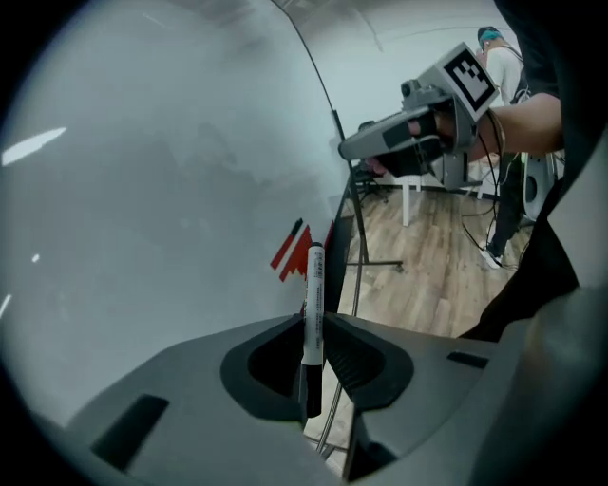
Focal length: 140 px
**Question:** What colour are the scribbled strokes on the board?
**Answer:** Red

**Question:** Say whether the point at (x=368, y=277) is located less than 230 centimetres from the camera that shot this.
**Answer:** Yes

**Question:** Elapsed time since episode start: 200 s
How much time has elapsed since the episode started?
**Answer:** 200 s have elapsed since the episode started.

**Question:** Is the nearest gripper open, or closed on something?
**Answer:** Closed on something

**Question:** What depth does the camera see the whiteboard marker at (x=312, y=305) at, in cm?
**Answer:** 10.8

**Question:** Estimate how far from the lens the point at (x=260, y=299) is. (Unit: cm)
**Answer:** 13.4

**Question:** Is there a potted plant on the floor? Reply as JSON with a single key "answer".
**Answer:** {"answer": "no"}

